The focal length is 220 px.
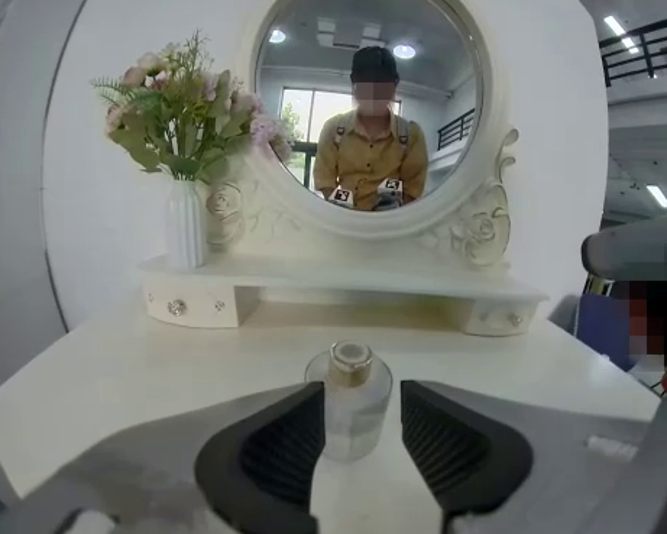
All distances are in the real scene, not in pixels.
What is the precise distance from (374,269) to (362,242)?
0.059 m

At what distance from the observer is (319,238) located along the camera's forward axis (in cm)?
39.9

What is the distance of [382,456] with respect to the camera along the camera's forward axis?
0.485ft

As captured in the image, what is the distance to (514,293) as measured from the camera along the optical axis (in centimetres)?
29.4

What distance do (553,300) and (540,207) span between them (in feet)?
1.106

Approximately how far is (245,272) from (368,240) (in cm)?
21.8

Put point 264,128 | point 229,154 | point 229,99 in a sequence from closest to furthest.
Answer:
point 229,99
point 264,128
point 229,154

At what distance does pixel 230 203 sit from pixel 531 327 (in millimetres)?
645

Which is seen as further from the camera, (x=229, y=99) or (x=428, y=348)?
(x=428, y=348)

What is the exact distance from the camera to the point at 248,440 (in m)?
0.056

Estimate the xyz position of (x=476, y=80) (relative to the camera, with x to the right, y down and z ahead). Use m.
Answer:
(0.283, -0.392, 0.312)

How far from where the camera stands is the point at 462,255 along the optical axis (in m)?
0.402

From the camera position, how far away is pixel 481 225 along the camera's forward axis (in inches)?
14.88

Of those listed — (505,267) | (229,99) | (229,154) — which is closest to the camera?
(229,99)

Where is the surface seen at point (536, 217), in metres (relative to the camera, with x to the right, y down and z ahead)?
(0.487, -0.124, 0.395)

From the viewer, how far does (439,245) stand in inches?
15.74

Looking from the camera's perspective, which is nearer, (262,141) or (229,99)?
(229,99)

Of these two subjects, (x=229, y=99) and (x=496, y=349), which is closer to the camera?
(x=229, y=99)

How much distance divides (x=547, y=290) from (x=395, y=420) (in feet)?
2.125

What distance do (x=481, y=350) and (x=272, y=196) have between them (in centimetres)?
43.8

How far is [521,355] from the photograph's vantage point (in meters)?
0.272

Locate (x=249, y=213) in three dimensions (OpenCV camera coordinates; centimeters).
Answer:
(-15.2, -9.6, 38.1)

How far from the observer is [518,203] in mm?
376
